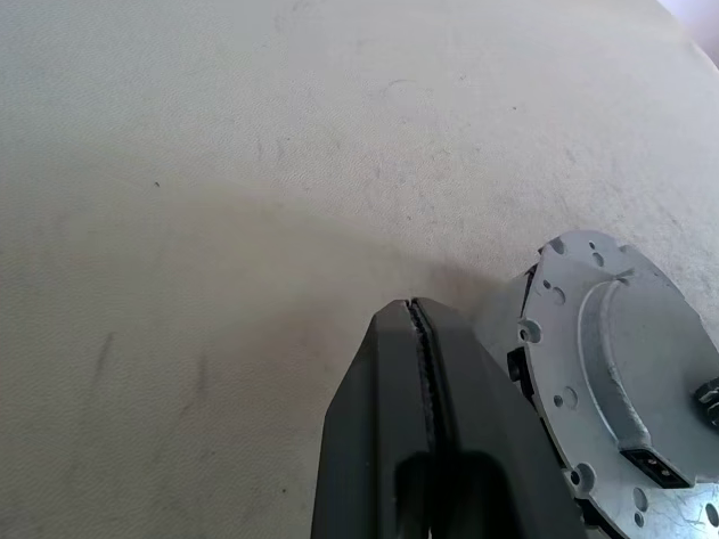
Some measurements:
Question: Need depth of the housing near (611,373) from the camera. [centimetres]
Answer: That's 10.1cm.

Question: Could you tell me how far apart the housing near (611,373) and point (618,408) really are? [centimetres]
Answer: Roughly 0.8cm.

Question: How long would a straight line from point (137,398) to point (294,163) be? [centimetres]
Answer: About 9.1cm, straight-line.

Question: Checking: how far is point (260,43) from point (21,169)? [centimetres]
Answer: About 10.3cm, straight-line.

Question: Which is closer to the camera if you compare point (413,150) and point (618,408)?
Answer: Pretty sure it's point (618,408).

Question: What distance is point (260,43) from the camera at? [centimetres]
Answer: Looks like 18.1cm.

Question: Measured from the camera, is point (137,398) farther than point (470,87)? (yes/no)
Answer: no

Question: From the camera's point of view, which is nearer: point (21,169) or point (294,163)?
Answer: Point (21,169) is in front.

